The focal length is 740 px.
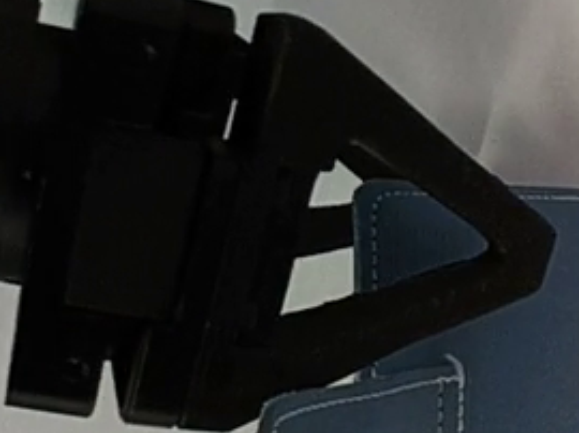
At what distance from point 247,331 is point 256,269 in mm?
11

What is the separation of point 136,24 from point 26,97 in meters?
0.021

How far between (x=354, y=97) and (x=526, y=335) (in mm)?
89

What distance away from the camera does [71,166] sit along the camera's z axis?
108 mm

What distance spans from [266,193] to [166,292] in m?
0.022

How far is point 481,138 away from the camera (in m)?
0.223

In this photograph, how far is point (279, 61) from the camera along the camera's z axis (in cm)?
11.1

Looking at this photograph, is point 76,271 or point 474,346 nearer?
point 76,271

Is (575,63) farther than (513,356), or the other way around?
(575,63)

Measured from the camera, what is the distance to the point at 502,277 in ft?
0.502

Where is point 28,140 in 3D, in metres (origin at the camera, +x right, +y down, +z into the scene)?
(-0.041, -0.012, 0.112)

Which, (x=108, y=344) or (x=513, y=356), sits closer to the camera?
(x=108, y=344)

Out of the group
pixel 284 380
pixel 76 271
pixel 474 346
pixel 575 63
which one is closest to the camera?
pixel 76 271

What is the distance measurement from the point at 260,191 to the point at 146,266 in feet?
0.070

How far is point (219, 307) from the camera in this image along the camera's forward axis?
11.7 centimetres

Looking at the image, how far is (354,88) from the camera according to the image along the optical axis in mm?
119

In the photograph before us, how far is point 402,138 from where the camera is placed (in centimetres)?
12.8

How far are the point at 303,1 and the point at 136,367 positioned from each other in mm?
179

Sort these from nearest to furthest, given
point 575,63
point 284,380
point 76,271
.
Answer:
point 76,271, point 284,380, point 575,63

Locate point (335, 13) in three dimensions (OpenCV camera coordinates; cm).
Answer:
(1.7, -7.2, 25.5)

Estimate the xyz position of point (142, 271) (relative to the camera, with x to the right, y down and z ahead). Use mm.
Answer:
(-23, 9, 113)

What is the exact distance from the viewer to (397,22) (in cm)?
24.1

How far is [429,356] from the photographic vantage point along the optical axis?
0.159 metres
